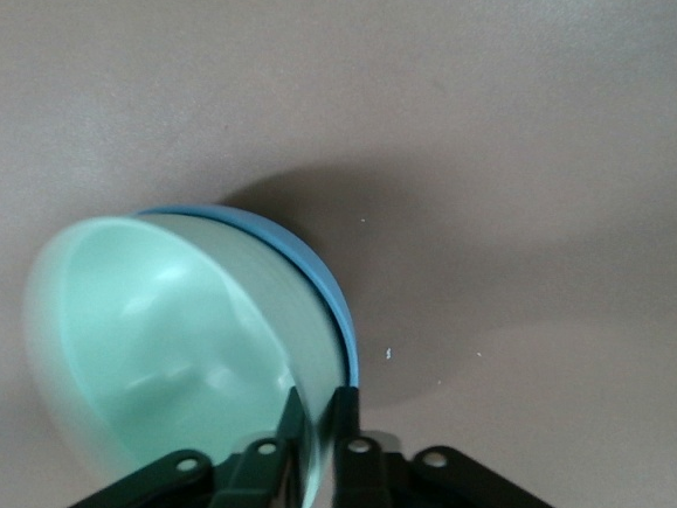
Quick sanity check: the blue bowl at (326,287) more than 10 inches out from the camera?
No.
How do the spot at (575,131) and the spot at (13,454) compare, which is closer to the camera?
spot at (575,131)
How far is the green bowl at (165,339) from me, looking through this camera in inches? Just the number.
8.0
Give the depth of the spot at (561,1) relative to the camera. In inches, please. Just the number.
6.6
What distance is the spot at (199,150) from the camera at in inches? Just the number.
8.5
Is the spot at (258,404) less than 4 inches from the camera?
No.
